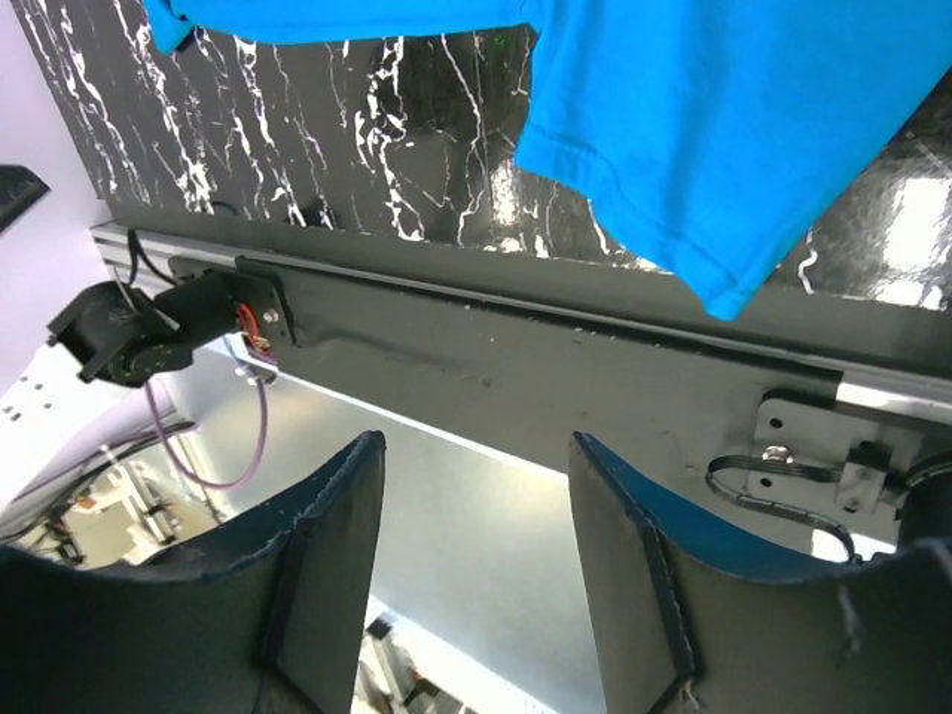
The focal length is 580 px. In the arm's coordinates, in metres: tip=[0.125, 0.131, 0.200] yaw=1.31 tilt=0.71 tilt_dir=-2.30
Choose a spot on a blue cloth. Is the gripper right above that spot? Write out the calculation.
Blue cloth: at (711, 122)
Going straight down, the gripper lands at: (717, 231)
Gap right in the image ≈ -0.011 m
Gap up in the image ≈ 0.048 m
Image right, in the arm's axes = (cos(yaw), sin(yaw)) = (cos(1.31), sin(1.31)) = (0.258, 0.966)
Image up, in the arm's axes = (-sin(yaw), cos(yaw)) = (-0.966, 0.258)
Move = gap right * image right + gap up * image up = -0.011 * (0.258, 0.966) + 0.048 * (-0.966, 0.258) = (-0.049, 0.002) m
Target = tip + move = (0.125, 0.131) + (-0.049, 0.002) = (0.076, 0.133) m
Distance to move = sqrt((-0.049)^2 + 0.002^2) = 0.049 m
Lined up (within 0.02 m)? 0.049 >= 0.02, so no
